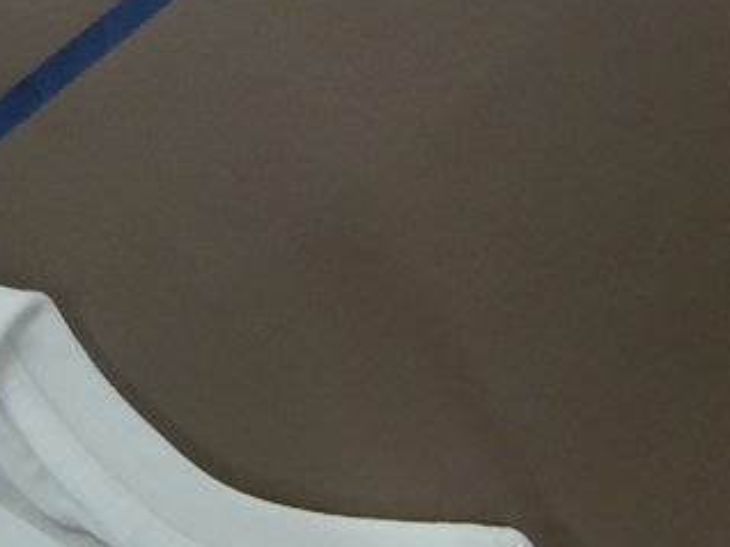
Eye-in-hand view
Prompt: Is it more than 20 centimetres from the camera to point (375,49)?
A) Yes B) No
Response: A)

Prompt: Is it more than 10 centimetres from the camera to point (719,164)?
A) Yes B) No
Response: A)

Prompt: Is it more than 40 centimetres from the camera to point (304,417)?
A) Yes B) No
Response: B)

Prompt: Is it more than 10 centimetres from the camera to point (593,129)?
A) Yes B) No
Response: A)

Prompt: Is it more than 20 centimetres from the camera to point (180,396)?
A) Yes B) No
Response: A)

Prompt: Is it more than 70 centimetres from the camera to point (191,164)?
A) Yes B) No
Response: B)

